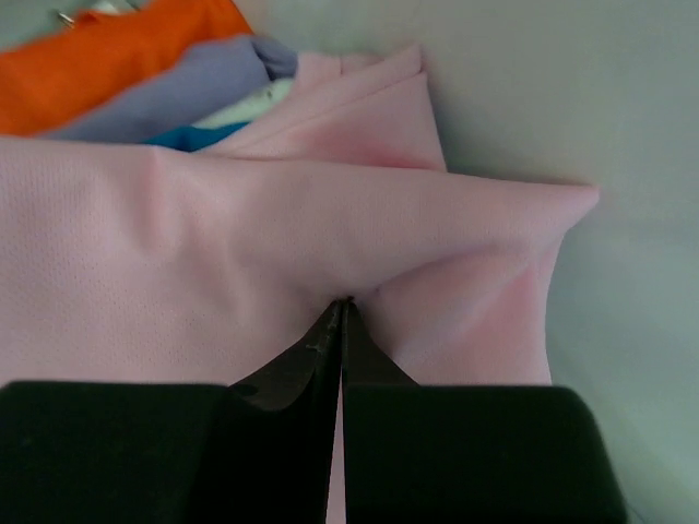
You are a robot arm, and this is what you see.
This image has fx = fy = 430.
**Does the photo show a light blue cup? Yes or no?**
No.

**Camera-wise, the spot at pixel (582, 145) or the pink t-shirt near (197, 240), which is closer?**
The spot at pixel (582, 145).

**Is the spot at pixel (213, 349) more distant from the camera than 6 cm? Yes or no?**
Yes.

